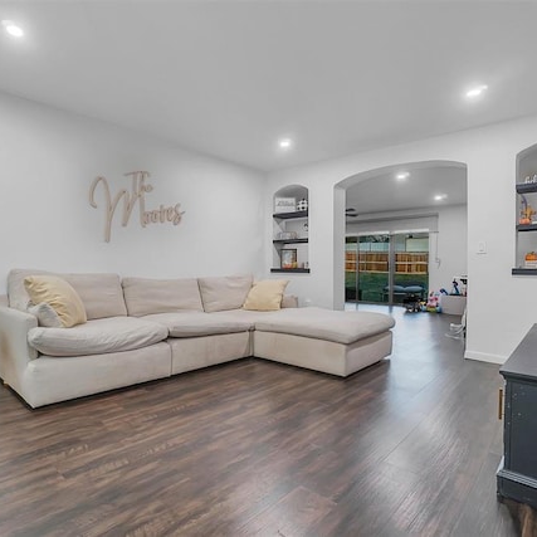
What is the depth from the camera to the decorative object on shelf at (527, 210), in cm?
364.8
